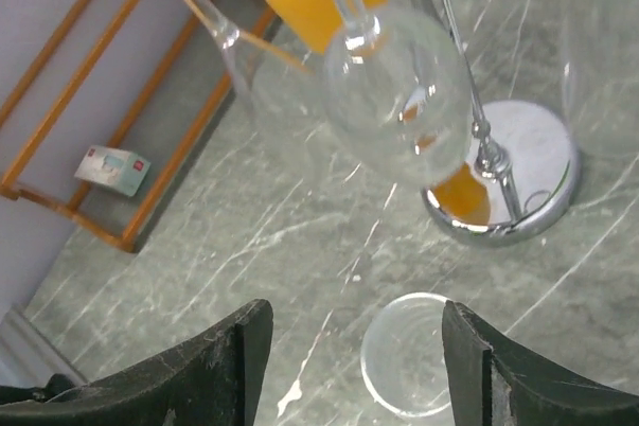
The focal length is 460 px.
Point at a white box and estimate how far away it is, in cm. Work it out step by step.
Location: (112, 169)
Edges: (106, 187), (120, 149)
Apparent size = √((120 − 106)² + (187 − 149)²) = 40 px
Physical size ≈ 5.7 cm
Depth = focal length × physical size / apparent size = 460 × 5.7 / 40 = 65.5 cm
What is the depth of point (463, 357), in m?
0.11
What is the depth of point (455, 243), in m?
0.42
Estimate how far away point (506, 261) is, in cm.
39.7
